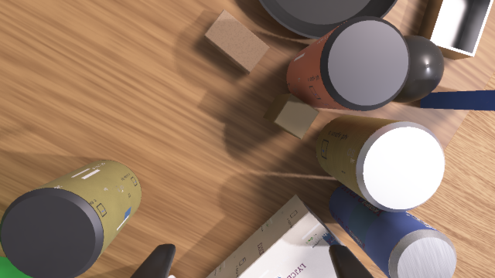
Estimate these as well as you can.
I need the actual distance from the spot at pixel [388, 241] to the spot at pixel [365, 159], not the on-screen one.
6.5 cm.
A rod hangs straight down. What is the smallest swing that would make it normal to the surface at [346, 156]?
90 deg.
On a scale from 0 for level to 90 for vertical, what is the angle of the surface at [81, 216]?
0 deg.
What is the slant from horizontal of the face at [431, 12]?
90 deg.
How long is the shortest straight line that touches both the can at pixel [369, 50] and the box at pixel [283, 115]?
0.6 cm.
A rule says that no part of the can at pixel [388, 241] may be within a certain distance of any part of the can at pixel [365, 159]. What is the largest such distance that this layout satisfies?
0.4 cm.
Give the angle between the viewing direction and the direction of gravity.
9 deg.
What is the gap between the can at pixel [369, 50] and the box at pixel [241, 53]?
2.8 cm.
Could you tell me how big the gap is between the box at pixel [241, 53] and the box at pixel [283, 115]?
3.8 cm.
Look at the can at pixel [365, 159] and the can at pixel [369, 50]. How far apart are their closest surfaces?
1.8 cm.
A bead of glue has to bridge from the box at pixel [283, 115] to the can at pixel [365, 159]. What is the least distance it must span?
3.4 cm.
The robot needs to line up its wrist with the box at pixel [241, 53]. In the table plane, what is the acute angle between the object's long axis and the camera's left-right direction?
38 deg.
